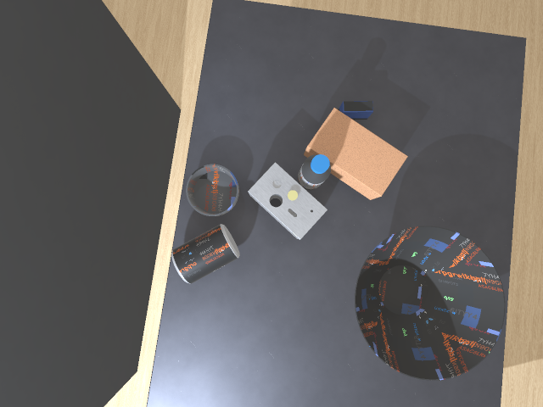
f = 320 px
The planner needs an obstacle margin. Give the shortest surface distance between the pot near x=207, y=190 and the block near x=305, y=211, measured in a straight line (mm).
21
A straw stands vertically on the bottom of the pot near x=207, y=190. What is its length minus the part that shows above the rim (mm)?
38
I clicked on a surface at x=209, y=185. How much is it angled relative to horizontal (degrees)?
0
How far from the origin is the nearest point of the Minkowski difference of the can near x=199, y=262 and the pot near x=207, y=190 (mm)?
17
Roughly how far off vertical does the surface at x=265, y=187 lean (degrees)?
90
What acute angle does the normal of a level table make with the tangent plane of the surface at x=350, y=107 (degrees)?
89
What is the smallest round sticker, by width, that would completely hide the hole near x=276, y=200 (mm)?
24
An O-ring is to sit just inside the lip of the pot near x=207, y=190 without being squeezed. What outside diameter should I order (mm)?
96
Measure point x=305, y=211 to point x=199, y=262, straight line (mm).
214
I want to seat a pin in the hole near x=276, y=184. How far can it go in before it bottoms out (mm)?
3
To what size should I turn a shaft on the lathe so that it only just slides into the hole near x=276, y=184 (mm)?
16
